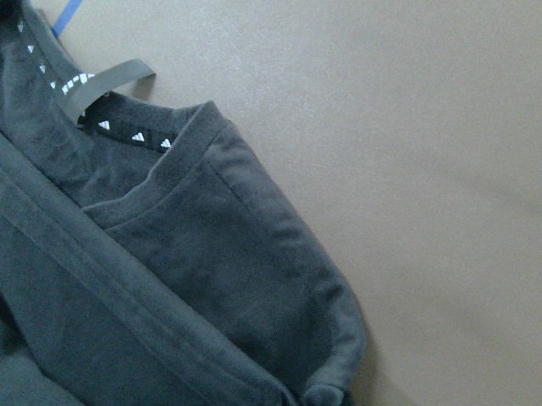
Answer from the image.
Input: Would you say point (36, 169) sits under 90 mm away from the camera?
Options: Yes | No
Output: No
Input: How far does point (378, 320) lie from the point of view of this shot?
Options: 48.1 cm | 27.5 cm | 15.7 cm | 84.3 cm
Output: 15.7 cm
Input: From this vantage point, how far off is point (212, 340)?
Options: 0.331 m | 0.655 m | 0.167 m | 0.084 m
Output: 0.167 m
